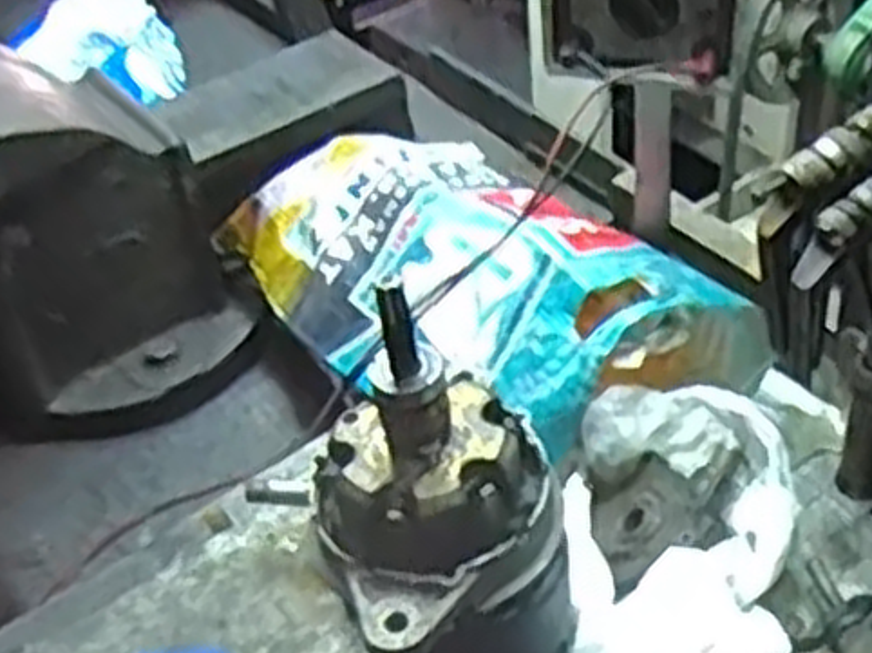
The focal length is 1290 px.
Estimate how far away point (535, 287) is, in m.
0.842
